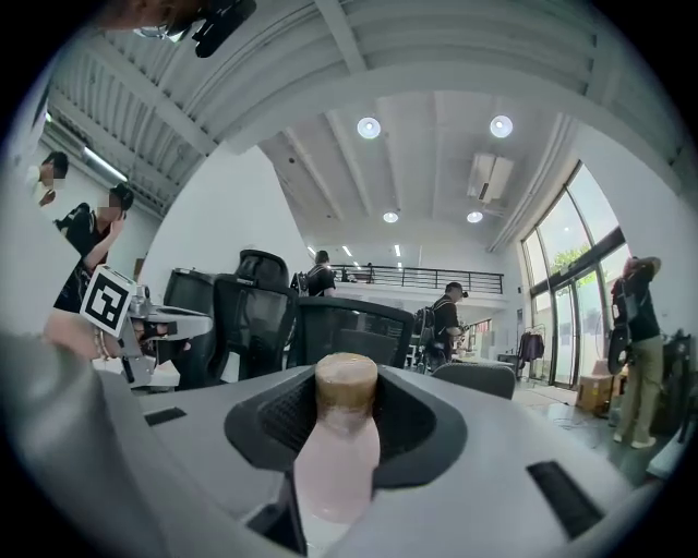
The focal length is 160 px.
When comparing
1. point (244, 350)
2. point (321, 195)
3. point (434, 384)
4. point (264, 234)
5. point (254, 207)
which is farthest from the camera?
point (321, 195)

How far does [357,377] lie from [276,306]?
2.429 ft

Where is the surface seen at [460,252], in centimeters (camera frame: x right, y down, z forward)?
(409.5, -108.7, 535.3)

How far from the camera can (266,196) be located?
2455 millimetres

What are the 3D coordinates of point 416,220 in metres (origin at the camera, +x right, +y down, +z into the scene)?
(2.606, -2.408, 5.998)

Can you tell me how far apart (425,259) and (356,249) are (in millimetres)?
2760

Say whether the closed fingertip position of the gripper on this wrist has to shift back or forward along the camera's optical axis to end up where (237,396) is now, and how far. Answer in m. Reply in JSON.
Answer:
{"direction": "back", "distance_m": 0.055}

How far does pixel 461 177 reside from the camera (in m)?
3.764

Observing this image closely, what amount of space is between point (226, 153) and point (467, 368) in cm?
245.7

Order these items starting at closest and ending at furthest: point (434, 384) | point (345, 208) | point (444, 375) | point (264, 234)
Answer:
point (434, 384) → point (444, 375) → point (264, 234) → point (345, 208)

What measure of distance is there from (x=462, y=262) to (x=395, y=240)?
2.664 metres

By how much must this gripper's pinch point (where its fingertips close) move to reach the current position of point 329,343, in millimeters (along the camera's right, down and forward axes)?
(-75, 201, 536)

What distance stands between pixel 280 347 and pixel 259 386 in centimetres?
78.5

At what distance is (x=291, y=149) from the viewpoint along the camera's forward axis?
3.866 meters

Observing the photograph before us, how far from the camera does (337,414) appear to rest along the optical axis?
81 mm

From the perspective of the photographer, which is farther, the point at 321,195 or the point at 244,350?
the point at 321,195

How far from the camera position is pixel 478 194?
3611 mm

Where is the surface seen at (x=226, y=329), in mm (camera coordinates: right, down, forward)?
(-664, 258, 742)

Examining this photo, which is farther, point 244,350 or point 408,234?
point 408,234

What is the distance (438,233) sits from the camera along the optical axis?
5.658 m

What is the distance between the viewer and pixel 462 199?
174.78 inches

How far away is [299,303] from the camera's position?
66.1 cm

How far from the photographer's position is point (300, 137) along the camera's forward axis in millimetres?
3617

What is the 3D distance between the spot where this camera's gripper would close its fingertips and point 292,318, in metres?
0.681

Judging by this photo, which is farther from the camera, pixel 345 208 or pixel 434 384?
pixel 345 208

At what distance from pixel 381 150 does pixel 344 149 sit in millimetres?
1040

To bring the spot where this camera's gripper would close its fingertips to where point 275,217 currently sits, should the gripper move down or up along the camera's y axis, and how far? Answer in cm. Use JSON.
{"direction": "up", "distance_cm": 124.9}
